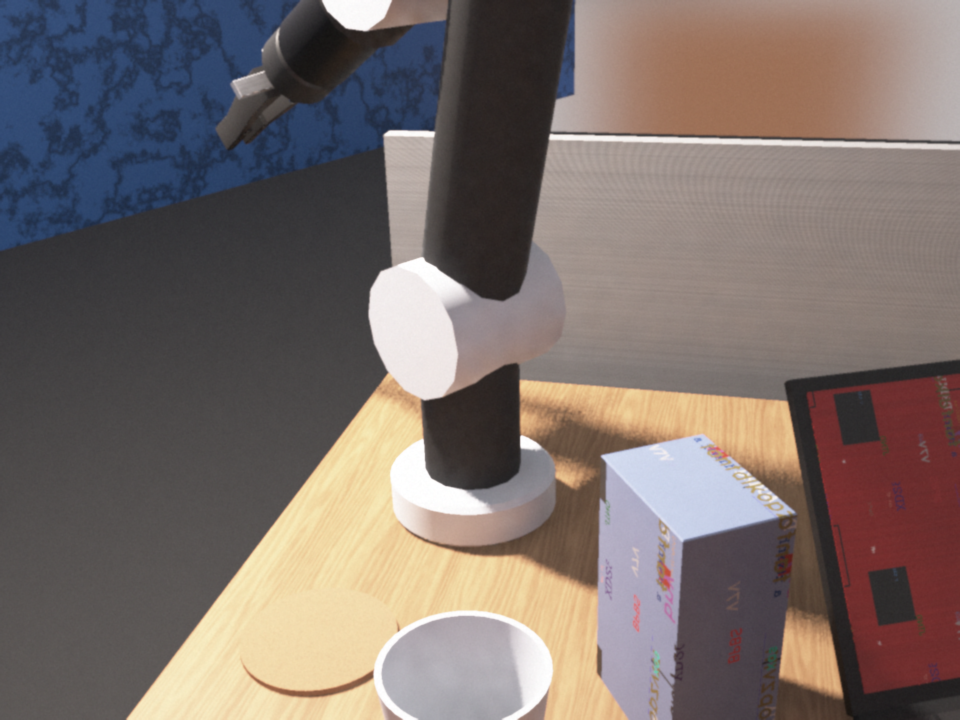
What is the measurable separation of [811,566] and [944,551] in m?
0.132

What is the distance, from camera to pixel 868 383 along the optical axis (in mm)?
630

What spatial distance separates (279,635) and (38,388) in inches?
82.83

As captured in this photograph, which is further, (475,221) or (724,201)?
(724,201)

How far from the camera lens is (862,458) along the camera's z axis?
24.39 inches

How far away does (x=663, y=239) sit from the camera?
99.4 centimetres

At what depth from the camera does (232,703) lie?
2.067 ft

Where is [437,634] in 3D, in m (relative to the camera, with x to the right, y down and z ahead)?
(-0.022, 0.142, 0.543)

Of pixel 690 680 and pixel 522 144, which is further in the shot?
pixel 522 144

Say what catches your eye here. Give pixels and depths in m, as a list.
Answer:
- coaster (316, 641): 0.673 m

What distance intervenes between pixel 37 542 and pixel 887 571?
5.634 feet

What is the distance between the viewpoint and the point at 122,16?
3.696 meters

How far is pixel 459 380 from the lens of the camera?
0.713m

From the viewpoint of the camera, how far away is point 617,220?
0.998 m

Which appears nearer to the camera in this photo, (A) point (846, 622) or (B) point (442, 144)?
(A) point (846, 622)

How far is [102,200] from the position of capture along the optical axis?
3.813 meters

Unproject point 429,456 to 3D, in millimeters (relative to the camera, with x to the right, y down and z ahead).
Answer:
(-38, 72, 786)

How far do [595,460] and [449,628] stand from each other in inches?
14.18
